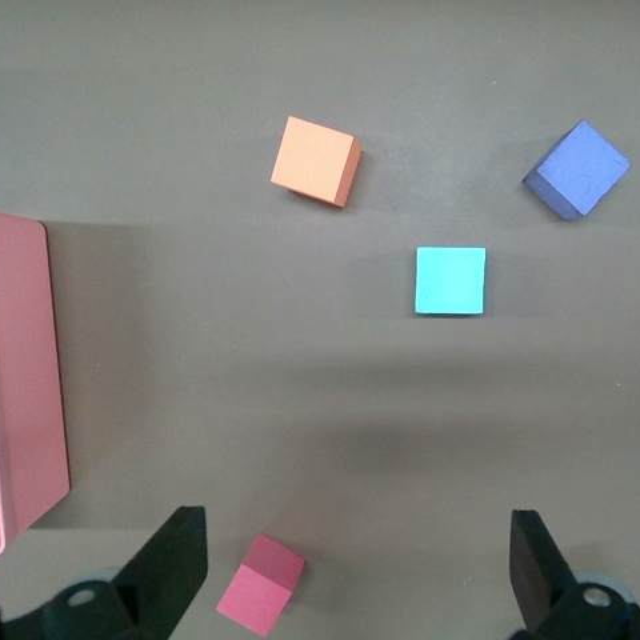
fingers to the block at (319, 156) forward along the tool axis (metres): 0.302
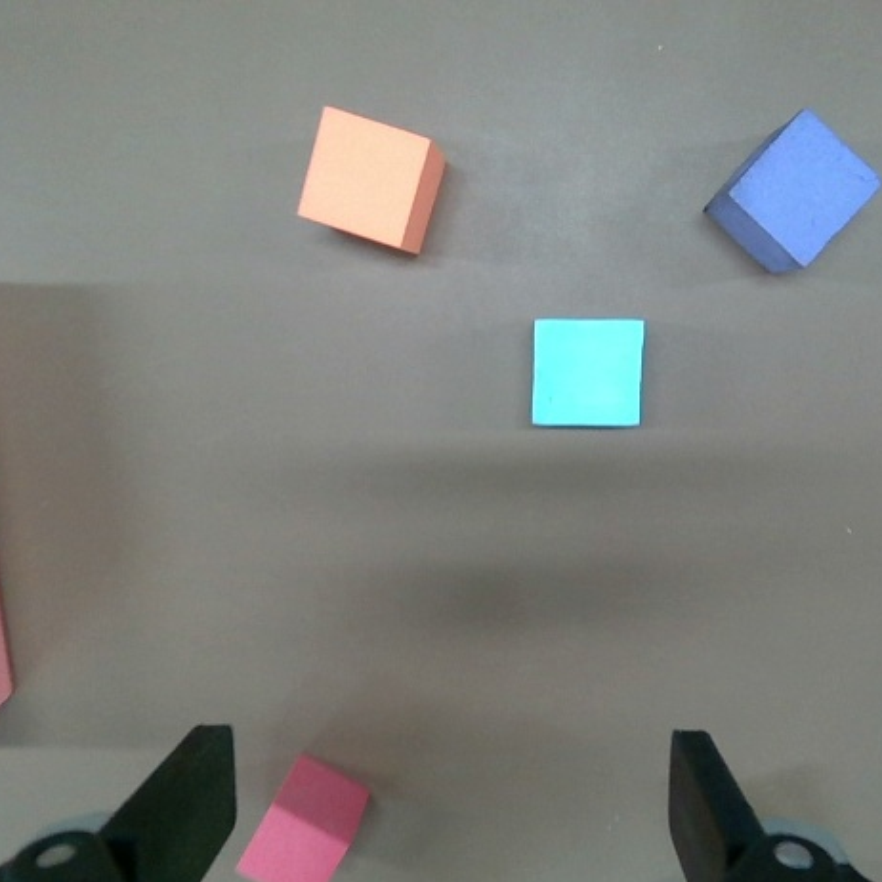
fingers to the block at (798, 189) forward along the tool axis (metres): 0.244
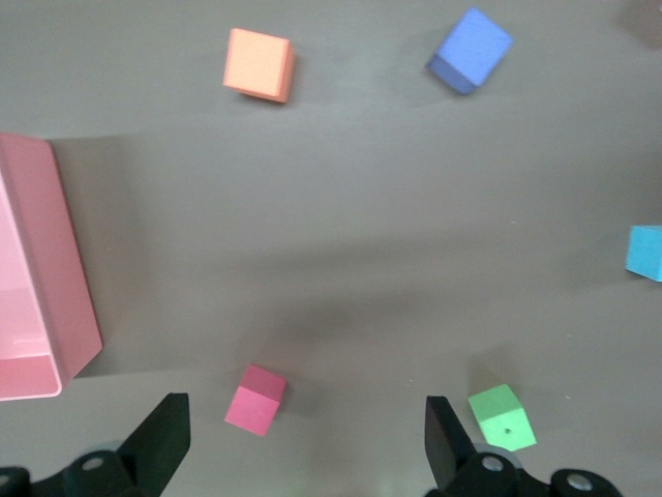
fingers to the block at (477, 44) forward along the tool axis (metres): 0.285
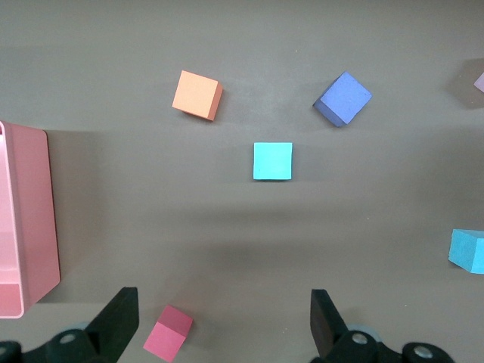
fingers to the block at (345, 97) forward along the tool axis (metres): 0.305
